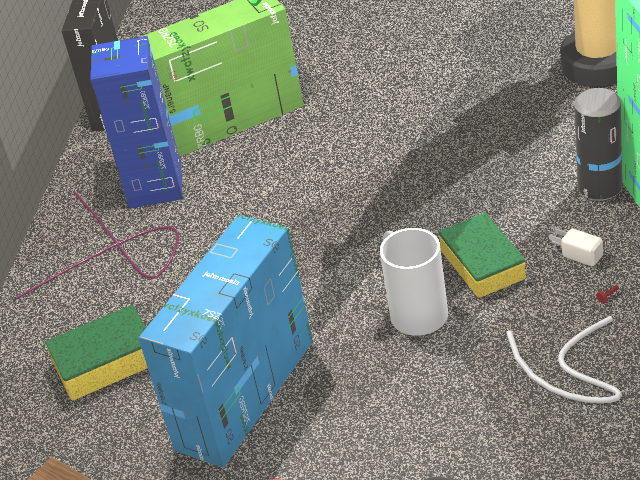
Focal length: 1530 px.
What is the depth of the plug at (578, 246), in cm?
174.9
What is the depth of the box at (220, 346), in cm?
160.0
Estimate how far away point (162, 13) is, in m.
2.280
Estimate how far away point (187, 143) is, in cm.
200.4
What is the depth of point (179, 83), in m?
1.945
